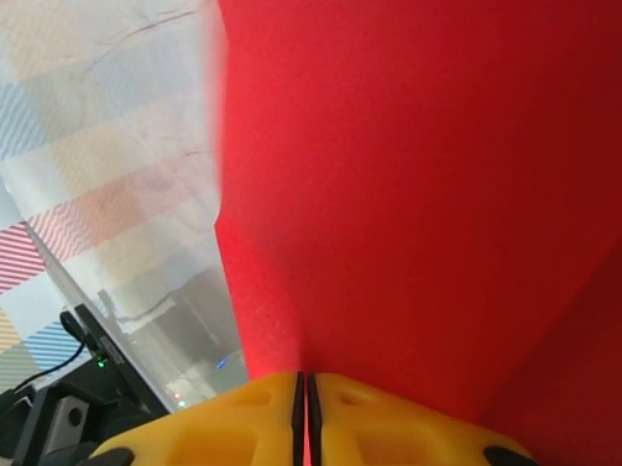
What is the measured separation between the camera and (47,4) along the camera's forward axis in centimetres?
13.8

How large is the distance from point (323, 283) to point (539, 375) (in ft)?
0.115

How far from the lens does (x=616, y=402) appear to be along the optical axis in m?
0.051

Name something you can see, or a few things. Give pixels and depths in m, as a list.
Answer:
- red paper (440, 162): 0.054 m

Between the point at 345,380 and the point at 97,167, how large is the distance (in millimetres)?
144

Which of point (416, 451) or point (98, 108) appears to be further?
point (98, 108)

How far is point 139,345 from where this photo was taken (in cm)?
33.3

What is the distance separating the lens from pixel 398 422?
0.071 m

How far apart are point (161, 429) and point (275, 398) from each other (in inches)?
0.71

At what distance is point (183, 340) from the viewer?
214 millimetres

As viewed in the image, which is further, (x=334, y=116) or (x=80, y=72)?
(x=80, y=72)

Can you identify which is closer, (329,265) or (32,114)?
(329,265)

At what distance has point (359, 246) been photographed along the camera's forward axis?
0.231ft

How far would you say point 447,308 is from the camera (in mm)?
63

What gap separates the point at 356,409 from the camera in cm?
7.4

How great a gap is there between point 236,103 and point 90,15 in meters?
0.065

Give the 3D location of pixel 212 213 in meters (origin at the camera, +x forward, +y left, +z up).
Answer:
(0.118, 0.024, 0.005)

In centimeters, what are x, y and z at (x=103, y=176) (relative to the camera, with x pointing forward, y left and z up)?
(18.5, 8.0, 2.2)
